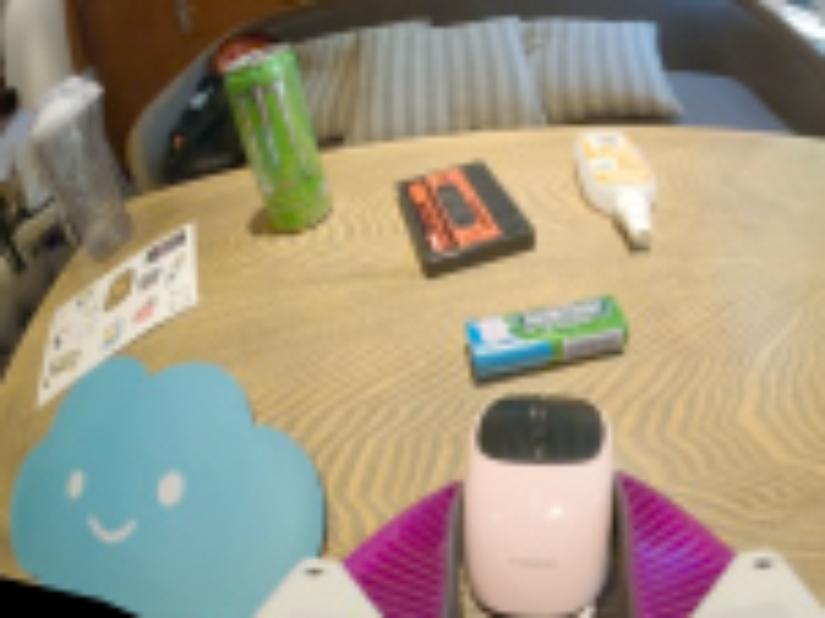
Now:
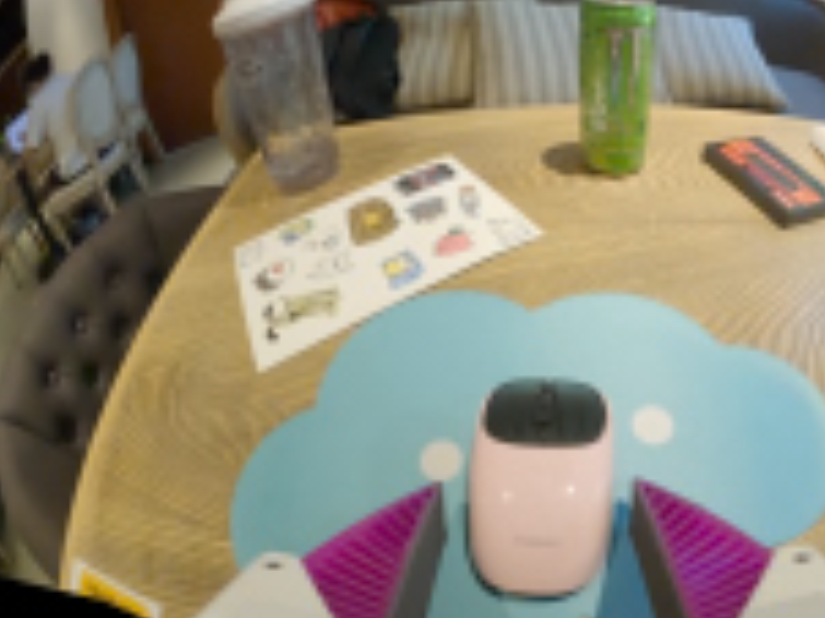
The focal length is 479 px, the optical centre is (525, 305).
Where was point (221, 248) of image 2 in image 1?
[52, 309]
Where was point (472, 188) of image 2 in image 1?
[183, 257]
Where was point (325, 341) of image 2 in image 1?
[62, 390]
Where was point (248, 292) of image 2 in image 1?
[49, 348]
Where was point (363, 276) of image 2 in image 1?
[95, 339]
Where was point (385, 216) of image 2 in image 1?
[127, 285]
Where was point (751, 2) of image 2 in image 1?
[660, 5]
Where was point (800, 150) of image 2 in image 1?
[552, 168]
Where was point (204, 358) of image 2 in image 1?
[22, 396]
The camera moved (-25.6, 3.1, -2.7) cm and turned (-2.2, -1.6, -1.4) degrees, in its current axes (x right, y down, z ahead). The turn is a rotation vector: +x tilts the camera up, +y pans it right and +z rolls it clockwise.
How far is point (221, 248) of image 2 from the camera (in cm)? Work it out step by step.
Match in image 1: (52, 309)
Lens distortion: too large to triangulate
Estimated depth ~ 36.2 cm
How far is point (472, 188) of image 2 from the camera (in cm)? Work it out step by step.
Match in image 1: (183, 257)
Lens distortion: too large to triangulate
Estimated depth ~ 38.8 cm
